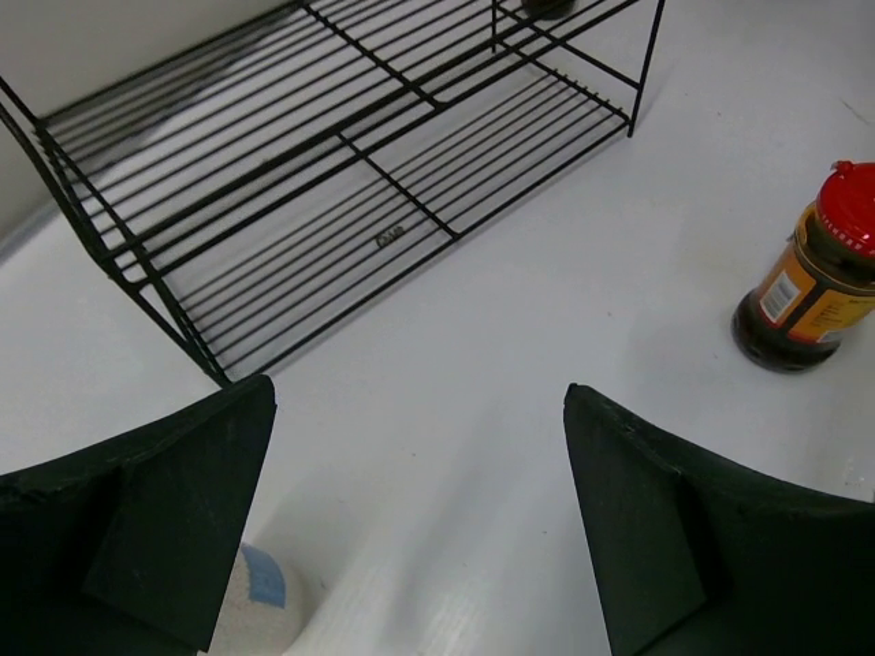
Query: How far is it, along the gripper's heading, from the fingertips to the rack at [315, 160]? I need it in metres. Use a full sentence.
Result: The gripper's remaining advance to be level with the rack at [315, 160] is 0.285 metres.
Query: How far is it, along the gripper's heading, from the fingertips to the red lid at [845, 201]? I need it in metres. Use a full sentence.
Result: The gripper's remaining advance to be level with the red lid at [845, 201] is 0.147 metres.
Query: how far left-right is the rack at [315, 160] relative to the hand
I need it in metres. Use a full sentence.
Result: For the fingers to line up with the rack at [315, 160], the hand should shift 0.092 metres left.
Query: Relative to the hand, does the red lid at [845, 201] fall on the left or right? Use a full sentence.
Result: To reach the red lid at [845, 201], the hand has to go right.
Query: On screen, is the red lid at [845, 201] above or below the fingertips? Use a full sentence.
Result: The red lid at [845, 201] appears above the fingertips in the shot.
